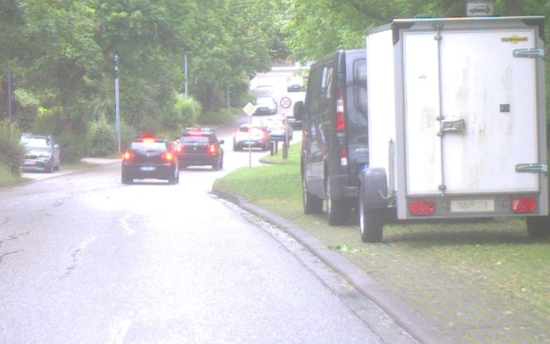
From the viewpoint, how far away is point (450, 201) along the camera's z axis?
20382 mm

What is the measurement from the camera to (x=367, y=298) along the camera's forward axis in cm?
1587

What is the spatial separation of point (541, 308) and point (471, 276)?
8.16 ft

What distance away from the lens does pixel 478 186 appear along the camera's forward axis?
2049 centimetres

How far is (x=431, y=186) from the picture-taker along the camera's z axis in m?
20.5

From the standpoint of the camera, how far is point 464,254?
19.3m

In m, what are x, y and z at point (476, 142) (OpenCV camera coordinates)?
(1.82, -0.27, 20.46)

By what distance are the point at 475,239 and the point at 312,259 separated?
195 cm

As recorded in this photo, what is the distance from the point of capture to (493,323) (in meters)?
13.8

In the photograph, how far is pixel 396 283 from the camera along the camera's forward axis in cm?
1671

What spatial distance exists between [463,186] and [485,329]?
7.00m

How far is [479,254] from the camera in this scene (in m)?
19.2

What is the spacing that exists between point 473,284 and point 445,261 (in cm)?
235

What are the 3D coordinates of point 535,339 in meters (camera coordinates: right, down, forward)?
(1.49, 0.95, 13.00)

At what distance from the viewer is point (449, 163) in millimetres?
20458

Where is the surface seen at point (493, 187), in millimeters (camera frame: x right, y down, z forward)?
(1976, 135, 20491)
